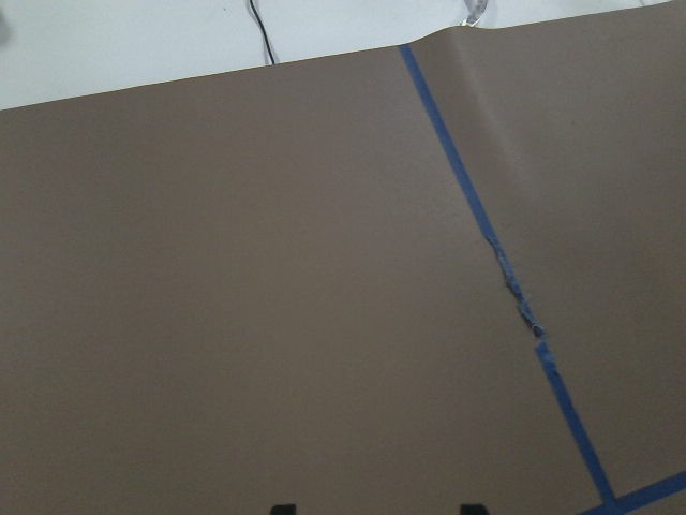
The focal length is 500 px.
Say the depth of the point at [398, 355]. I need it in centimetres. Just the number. 34.8
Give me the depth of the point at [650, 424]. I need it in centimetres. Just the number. 34.6
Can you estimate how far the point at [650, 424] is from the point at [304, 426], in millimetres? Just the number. 240
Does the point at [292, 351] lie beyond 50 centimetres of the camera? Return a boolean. False
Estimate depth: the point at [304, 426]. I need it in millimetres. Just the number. 326
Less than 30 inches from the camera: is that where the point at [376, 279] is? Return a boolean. True
